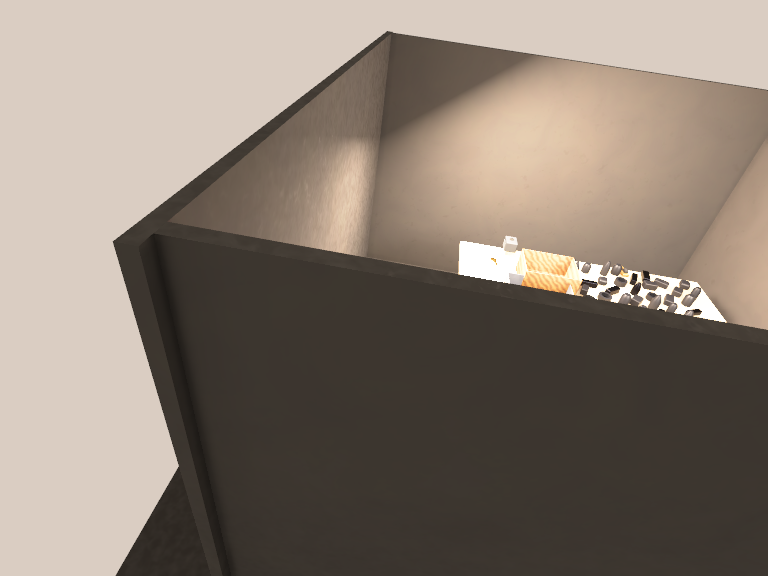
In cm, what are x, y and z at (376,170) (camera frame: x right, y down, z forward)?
(-7.4, -115.8, 433.3)

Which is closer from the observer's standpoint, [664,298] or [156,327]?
[156,327]

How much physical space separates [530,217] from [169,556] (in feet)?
12.909

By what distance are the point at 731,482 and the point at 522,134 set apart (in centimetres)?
345.8

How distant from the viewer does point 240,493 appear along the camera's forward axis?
1.416 meters

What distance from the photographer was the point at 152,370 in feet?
3.383

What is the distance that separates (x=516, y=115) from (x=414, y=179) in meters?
1.079

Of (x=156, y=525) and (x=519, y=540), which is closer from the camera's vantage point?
(x=519, y=540)

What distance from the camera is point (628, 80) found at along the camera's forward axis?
357.1 cm

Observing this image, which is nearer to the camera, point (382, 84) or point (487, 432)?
point (487, 432)

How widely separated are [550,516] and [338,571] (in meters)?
0.878

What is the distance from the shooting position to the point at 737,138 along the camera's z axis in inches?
145.53

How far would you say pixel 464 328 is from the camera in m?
0.882

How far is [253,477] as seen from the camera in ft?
4.415

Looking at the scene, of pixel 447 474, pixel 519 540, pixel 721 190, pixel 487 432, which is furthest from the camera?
pixel 721 190

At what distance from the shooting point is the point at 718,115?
361.9cm

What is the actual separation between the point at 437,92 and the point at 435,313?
3467 millimetres

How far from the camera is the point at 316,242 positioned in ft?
7.508

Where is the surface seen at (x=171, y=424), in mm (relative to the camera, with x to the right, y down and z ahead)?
(-557, 358, 1152)

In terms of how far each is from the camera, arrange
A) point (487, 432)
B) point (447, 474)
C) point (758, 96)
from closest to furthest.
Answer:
1. point (487, 432)
2. point (447, 474)
3. point (758, 96)

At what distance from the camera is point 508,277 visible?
3310mm

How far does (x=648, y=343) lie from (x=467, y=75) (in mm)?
3467

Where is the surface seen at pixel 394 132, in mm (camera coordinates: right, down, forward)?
(98, -1448, 4092)
